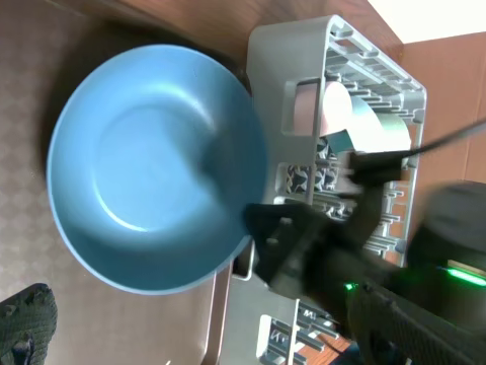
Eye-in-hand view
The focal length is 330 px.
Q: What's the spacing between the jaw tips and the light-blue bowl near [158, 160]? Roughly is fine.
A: 22 centimeters
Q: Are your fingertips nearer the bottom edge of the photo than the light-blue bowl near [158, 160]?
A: yes
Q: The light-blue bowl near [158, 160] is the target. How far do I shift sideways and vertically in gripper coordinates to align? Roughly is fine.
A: 4 centimeters to the left and 4 centimeters down
